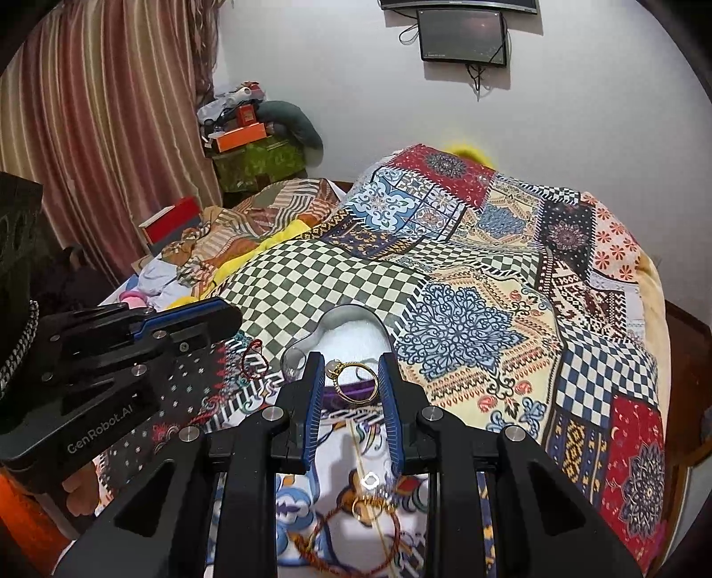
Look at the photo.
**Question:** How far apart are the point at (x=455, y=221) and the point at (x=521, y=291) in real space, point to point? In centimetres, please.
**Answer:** 26.8 centimetres

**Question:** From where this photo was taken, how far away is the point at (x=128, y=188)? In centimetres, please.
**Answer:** 119.1 centimetres

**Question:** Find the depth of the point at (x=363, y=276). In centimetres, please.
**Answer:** 32.8 centimetres

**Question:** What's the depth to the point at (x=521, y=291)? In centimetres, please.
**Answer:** 28.3 centimetres

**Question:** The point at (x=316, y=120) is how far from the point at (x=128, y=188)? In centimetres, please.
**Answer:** 124.4 centimetres

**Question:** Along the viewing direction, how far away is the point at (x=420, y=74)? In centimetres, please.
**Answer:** 98.0 centimetres

